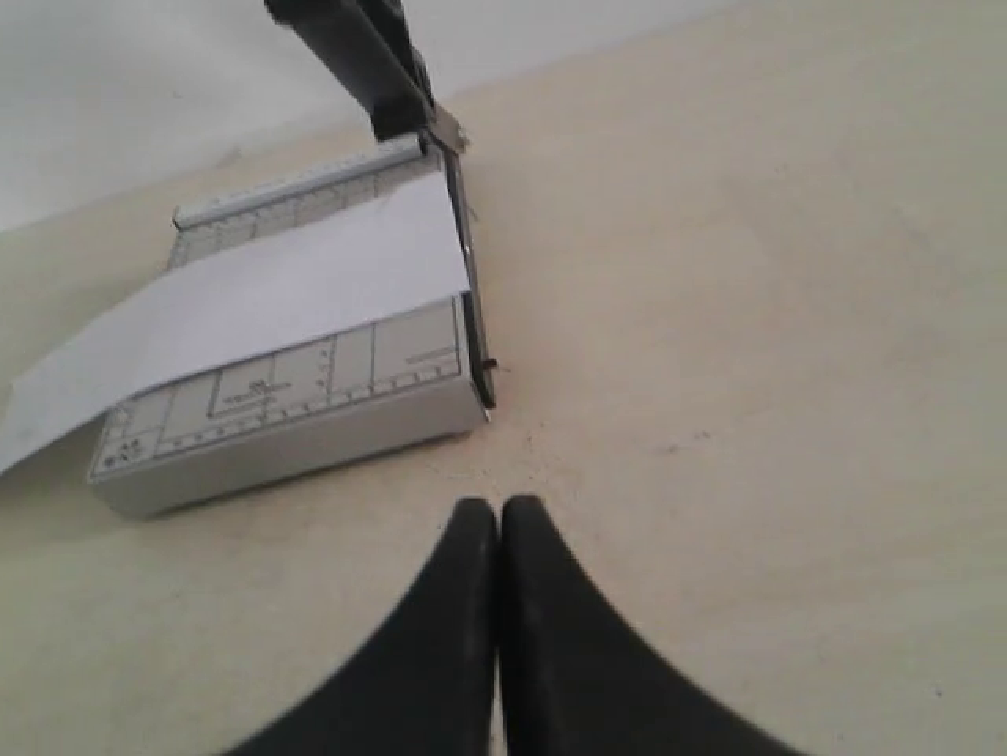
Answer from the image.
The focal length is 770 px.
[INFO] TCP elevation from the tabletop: 16cm.
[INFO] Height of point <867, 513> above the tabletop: 0cm.
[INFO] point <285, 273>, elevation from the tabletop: 4cm.
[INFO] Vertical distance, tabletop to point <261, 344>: 4cm.
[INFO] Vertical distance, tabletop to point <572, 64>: 0cm.
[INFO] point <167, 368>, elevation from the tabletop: 4cm.
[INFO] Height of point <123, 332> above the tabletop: 4cm.
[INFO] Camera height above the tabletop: 26cm.
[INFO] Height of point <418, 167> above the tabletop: 4cm.
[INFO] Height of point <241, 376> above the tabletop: 4cm.
